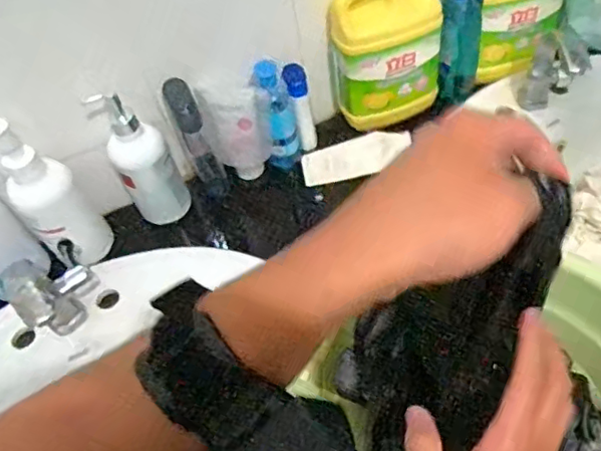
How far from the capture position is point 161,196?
792mm

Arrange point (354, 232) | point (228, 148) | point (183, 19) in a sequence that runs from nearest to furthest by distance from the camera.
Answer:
point (354, 232)
point (183, 19)
point (228, 148)

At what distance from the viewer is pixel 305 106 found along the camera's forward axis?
0.81 meters

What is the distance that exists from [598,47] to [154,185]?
0.71m

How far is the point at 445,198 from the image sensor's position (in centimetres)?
23.4

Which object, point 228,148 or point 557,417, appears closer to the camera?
point 557,417

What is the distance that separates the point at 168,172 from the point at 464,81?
0.43m

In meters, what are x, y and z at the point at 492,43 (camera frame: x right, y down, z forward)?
(0.270, -0.255, 0.814)

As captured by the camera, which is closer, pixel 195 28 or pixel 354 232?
pixel 354 232

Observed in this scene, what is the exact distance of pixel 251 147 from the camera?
804mm

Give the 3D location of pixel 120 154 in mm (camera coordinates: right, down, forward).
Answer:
(-208, -83, 732)

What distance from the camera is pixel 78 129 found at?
0.78 m

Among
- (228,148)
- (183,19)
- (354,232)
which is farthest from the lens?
(228,148)

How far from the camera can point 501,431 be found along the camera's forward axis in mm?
324

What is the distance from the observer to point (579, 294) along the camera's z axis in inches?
25.98

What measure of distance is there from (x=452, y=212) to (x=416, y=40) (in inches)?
23.57

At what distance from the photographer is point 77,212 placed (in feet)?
2.41

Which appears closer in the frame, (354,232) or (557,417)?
(354,232)

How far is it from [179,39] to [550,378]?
1.884 feet

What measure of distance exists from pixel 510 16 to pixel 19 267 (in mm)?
687

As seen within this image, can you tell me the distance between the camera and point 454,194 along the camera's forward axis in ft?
0.77

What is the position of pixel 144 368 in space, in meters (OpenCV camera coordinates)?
(-0.061, 0.057, 0.243)

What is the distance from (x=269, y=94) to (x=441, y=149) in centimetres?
54.0
